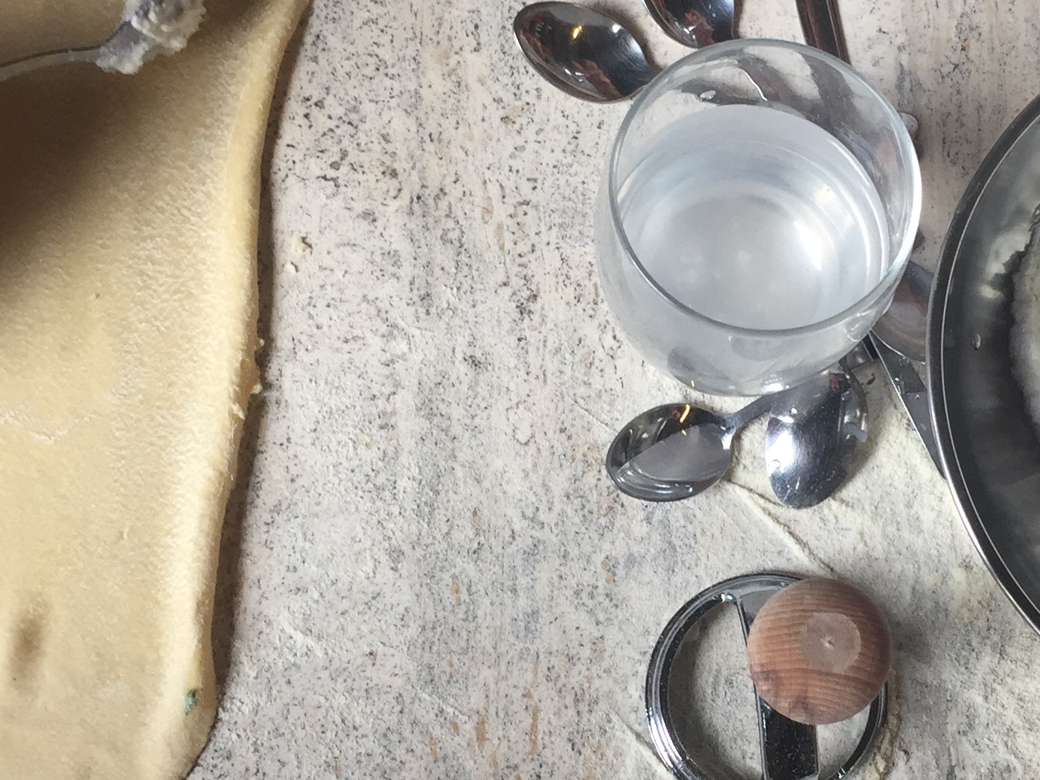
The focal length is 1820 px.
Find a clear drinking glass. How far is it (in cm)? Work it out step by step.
Location: (755, 214)
Edges: (694, 390), (813, 51)
Span in pixels = √((813 − 694)² + (390 − 51)²) = 359 px
Physical span ≈ 9.0 cm
Depth = focal length × physical span / span in pixels = 1820 × 9.0 / 359 = 45.6 cm
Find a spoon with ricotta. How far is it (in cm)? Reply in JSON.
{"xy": [125, 42], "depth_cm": 48.0}
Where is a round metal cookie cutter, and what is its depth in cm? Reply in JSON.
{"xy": [772, 725], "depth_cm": 45.9}
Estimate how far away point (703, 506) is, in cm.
47.8
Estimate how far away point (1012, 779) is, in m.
0.472
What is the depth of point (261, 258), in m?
0.481
